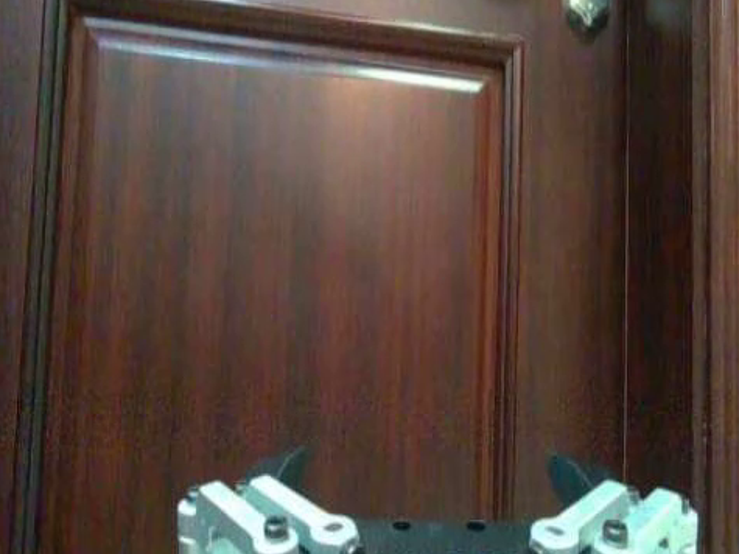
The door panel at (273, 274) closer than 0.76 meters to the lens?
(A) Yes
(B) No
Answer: A
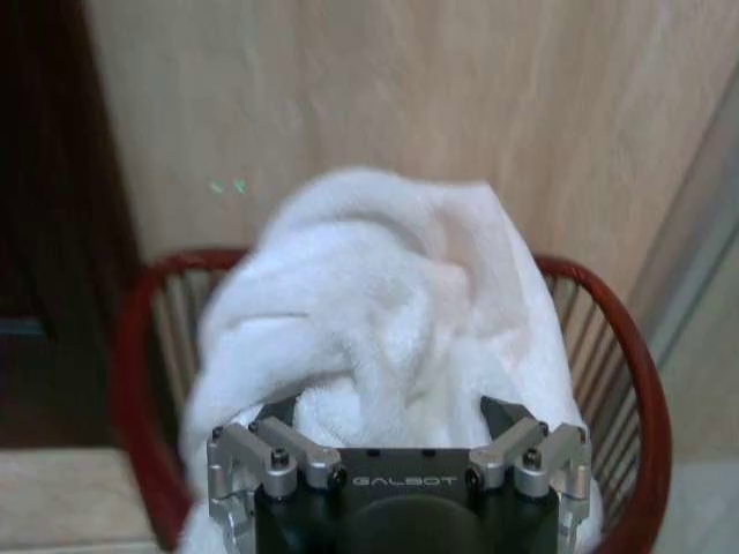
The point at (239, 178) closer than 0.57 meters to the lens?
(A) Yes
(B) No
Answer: A
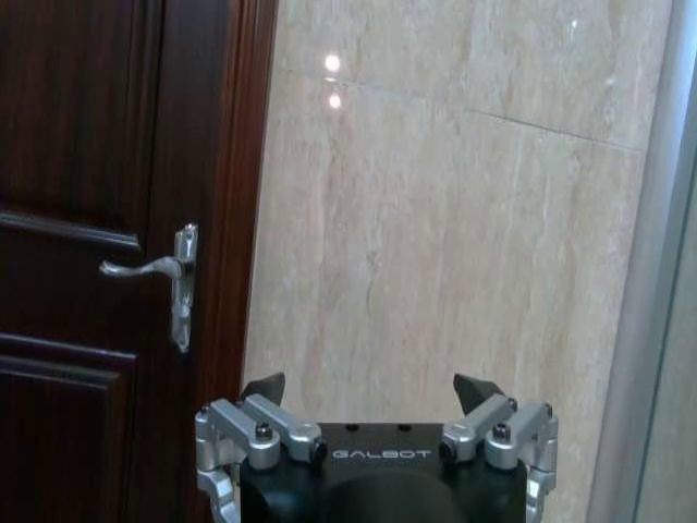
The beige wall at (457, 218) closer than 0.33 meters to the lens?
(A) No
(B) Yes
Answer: A
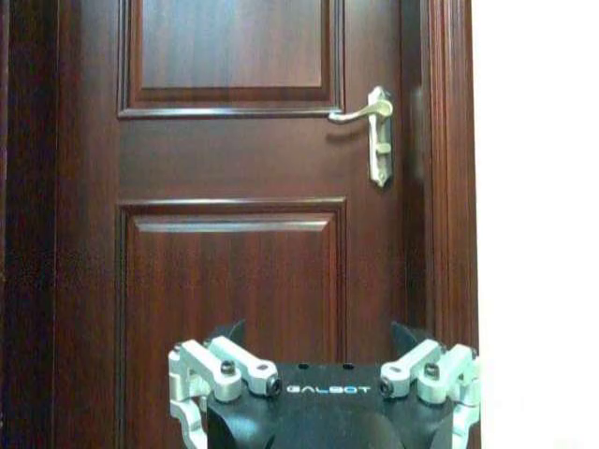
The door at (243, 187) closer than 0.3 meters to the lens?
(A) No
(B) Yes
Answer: A
